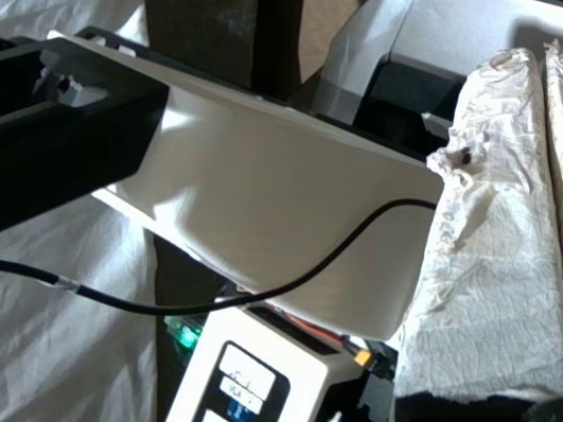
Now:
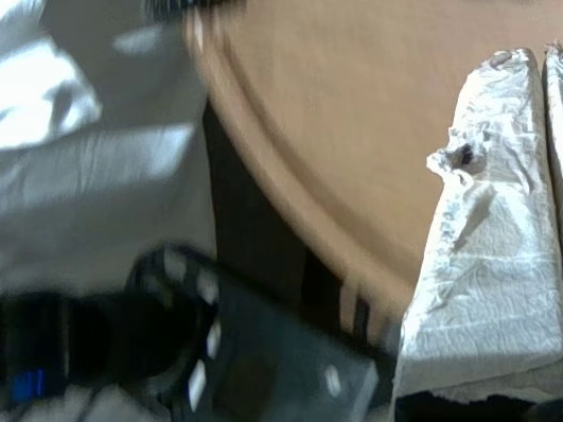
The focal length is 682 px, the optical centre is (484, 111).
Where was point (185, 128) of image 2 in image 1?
out of view
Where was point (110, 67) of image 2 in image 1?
out of view
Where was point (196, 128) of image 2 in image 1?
out of view
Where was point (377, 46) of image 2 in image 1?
out of view
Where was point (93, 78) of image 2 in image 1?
out of view
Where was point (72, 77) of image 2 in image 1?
out of view
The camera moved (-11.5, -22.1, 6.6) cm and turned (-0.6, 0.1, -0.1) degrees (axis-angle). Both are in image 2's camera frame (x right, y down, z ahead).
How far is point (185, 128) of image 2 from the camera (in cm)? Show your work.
Match in image 1: out of view, so can't triangulate
Estimated depth: about 73.0 cm
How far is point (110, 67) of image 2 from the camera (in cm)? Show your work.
Match in image 1: out of view, so can't triangulate
Estimated depth: about 62.9 cm
